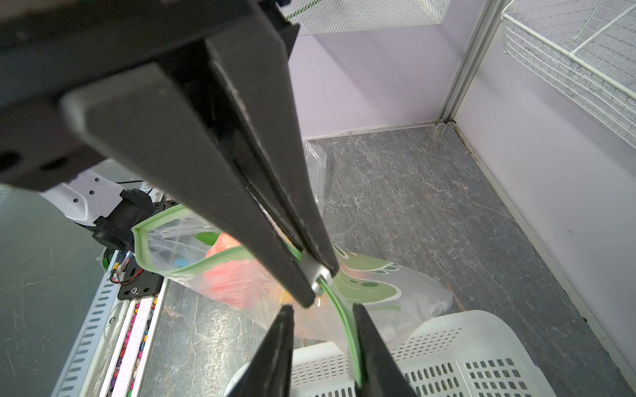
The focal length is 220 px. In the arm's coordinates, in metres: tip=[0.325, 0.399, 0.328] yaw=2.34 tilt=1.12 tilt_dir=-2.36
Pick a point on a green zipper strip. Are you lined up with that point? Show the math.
Green zipper strip: pixel (346, 330)
Going straight down, the gripper lands at: (325, 355)
Offset right in the image ≈ 0.009 m
Offset up in the image ≈ -0.005 m, ignoring height (the point only appears above the landing spot because of the viewpoint)
Image right, in the arm's axes = (cos(yaw), sin(yaw)) = (cos(2.34), sin(2.34)) = (-0.696, 0.718)
Image up, in the arm's axes = (-sin(yaw), cos(yaw)) = (-0.718, -0.696)
Move = offset right · image right + offset up · image up = 0.009 · (-0.696, 0.718) + (-0.005) · (-0.718, -0.696) = (-0.003, 0.010) m
Goal = tip + move = (0.325, 0.399) + (-0.003, 0.010) = (0.322, 0.409) m
Distance to move = √((-0.003)² + 0.010²) = 0.010 m
Lined up (within 0.02 m)? 0.010 < 0.02, so yes
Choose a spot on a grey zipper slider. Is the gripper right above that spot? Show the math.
Grey zipper slider: pixel (315, 272)
Going straight down, the gripper lands at: (325, 355)
Offset right in the image ≈ -0.002 m
Offset up in the image ≈ 0.013 m
Image right, in the arm's axes = (cos(yaw), sin(yaw)) = (cos(2.34), sin(2.34)) = (-0.696, 0.718)
Image up, in the arm's axes = (-sin(yaw), cos(yaw)) = (-0.718, -0.696)
Move = offset right · image right + offset up · image up = -0.002 · (-0.696, 0.718) + 0.013 · (-0.718, -0.696) = (-0.008, -0.010) m
Goal = tip + move = (0.325, 0.399) + (-0.008, -0.010) = (0.317, 0.389) m
Distance to move = √((-0.008)² + (-0.010)²) = 0.013 m
Lined up (within 0.02 m)? 0.013 < 0.02, so yes
